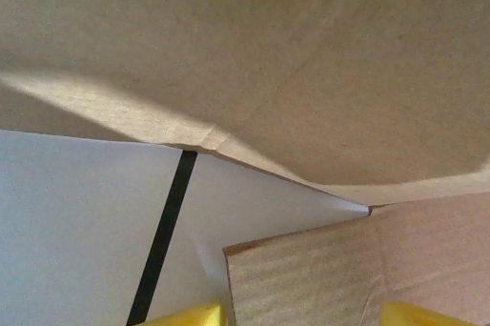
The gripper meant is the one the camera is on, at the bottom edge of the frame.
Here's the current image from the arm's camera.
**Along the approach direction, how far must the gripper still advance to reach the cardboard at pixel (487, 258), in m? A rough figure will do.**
0.04 metres

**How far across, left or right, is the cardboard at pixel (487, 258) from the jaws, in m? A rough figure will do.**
right: 0.07 metres

